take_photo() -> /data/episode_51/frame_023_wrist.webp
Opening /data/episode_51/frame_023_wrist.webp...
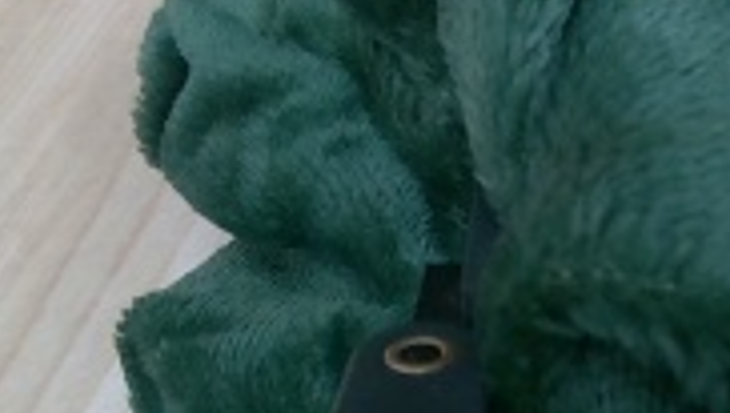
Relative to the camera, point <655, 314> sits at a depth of 0.065 metres.
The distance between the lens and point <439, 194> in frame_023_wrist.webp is 0.118 metres.
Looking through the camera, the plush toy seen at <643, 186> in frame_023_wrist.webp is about 0.069 metres away.
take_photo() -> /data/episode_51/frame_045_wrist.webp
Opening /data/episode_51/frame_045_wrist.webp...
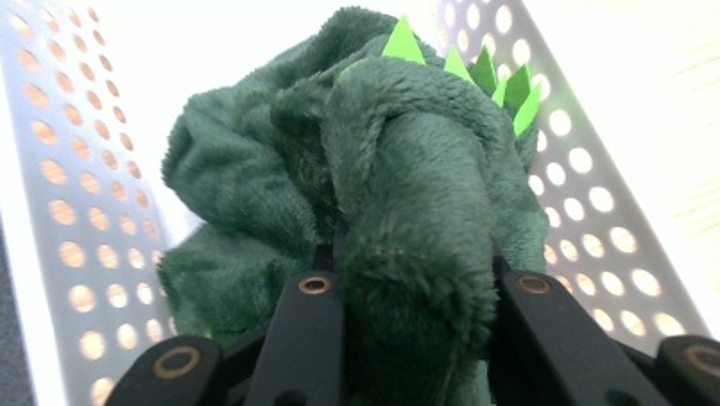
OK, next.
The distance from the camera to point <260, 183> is 0.126 metres.
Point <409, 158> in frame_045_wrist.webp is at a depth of 0.075 metres.
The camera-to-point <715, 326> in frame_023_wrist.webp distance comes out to 0.063 metres.
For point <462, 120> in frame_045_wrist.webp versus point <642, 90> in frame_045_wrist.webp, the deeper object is point <642, 90> in frame_045_wrist.webp.
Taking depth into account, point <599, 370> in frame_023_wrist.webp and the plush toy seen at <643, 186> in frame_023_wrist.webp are 0.015 metres apart.
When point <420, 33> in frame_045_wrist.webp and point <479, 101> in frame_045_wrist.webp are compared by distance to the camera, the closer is point <479, 101> in frame_045_wrist.webp.
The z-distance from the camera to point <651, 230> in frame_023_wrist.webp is 0.067 metres.
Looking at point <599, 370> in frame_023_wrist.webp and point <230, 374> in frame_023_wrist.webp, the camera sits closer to point <599, 370> in frame_023_wrist.webp.
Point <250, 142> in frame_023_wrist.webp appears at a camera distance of 0.132 metres.
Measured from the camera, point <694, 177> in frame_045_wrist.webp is 0.188 metres away.
